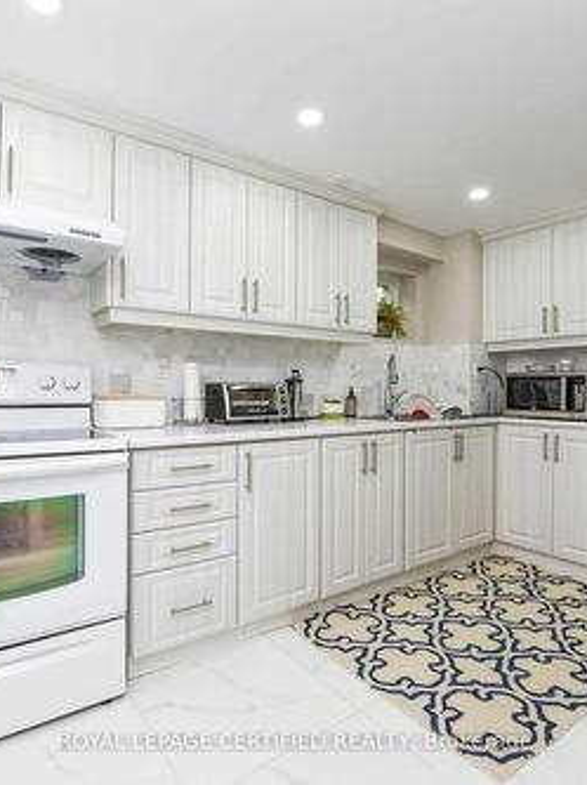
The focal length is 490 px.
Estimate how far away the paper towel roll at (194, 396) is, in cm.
263.1
